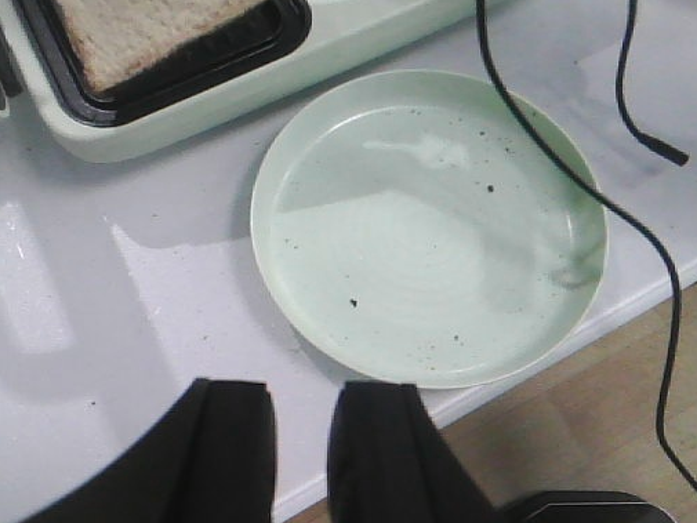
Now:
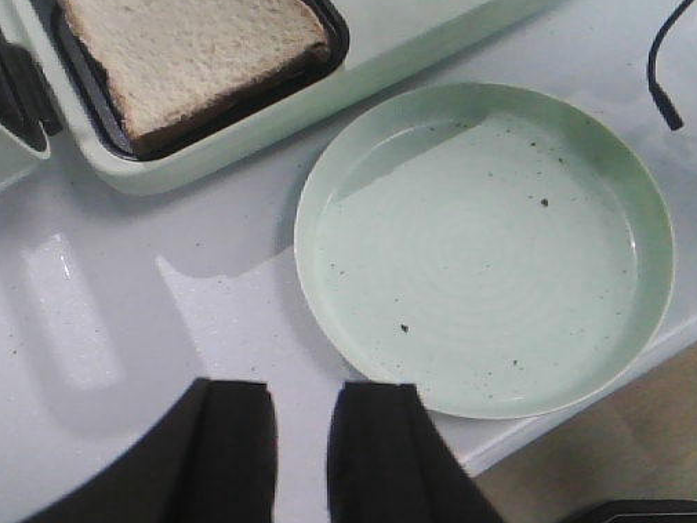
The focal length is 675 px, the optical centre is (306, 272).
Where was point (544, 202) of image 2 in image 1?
[490, 188]
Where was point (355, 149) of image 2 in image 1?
[313, 129]
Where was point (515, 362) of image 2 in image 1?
[456, 337]
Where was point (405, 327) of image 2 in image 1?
[354, 302]
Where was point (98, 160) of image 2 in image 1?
[57, 124]
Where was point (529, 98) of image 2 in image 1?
[480, 89]
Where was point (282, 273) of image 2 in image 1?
[237, 247]
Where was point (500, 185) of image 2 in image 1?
[449, 171]
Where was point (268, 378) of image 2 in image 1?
[220, 348]
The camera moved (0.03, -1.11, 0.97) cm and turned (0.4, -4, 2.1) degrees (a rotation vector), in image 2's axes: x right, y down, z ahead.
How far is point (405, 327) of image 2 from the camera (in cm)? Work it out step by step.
In image 1: (354, 302)
Lens distortion: small
Without the rotation = (354, 302) rotated by (-0.4, 4, -2.1) degrees = (403, 304)
Shift in y = 304 − 327 = -23 px
Pixels from centre = 304 − 272 = 32 px
Depth = (focal length × move down − pixels from centre × move ahead) ÷ shift = (675 × (-1.11) − 32 × 0.97) ÷ (-23) = (-749.25 − 31.04) ÷ (-23) = -780.29 ÷ (-23) = 33.9 cm
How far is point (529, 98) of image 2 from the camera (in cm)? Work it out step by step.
In image 1: (480, 89)
Lens distortion: small
Without the rotation = (480, 89) rotated by (-0.4, 4, -2.1) degrees = (524, 83)
Shift in y = 83 − 98 = -15 px
Pixels from centre = 83 − 272 = -189 px
Depth = (focal length × move down − pixels from centre × move ahead) ÷ shift = (675 × (-1.11) − (-189) × 0.97) ÷ (-15) = (-749.25 − (-183.33)) ÷ (-15) = -565.92 ÷ (-15) = 37.7 cm
